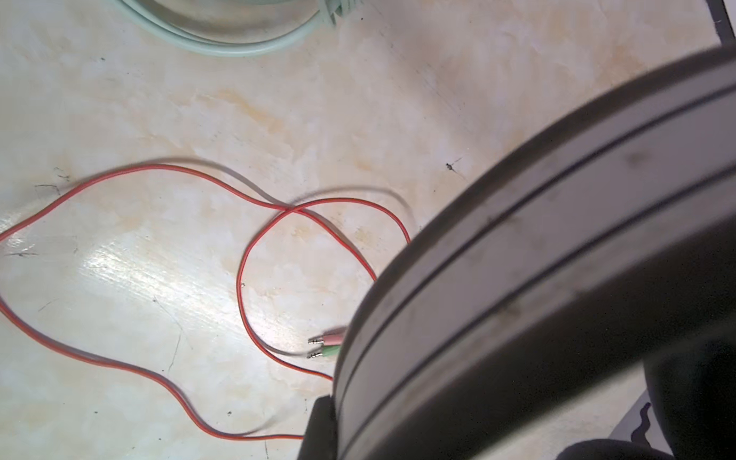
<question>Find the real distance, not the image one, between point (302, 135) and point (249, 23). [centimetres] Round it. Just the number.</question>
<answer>8</answer>
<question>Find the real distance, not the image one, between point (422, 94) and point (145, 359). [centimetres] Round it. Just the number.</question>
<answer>30</answer>
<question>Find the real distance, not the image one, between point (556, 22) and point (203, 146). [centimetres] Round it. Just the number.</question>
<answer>32</answer>
